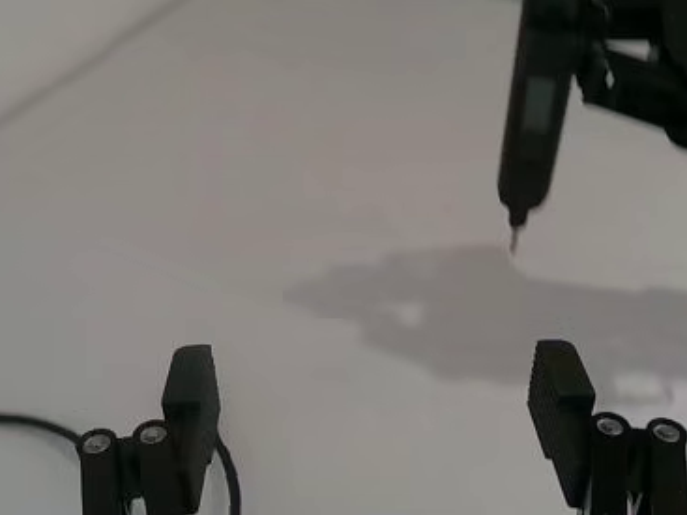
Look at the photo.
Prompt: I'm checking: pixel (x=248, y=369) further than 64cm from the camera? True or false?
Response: False.

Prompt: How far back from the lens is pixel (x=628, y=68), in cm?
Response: 27.8

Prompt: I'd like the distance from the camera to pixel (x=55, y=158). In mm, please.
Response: 512

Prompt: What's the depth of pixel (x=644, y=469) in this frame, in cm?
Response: 14.1

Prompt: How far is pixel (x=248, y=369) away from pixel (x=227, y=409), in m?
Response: 0.025

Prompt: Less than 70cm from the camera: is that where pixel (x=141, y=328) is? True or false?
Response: True.

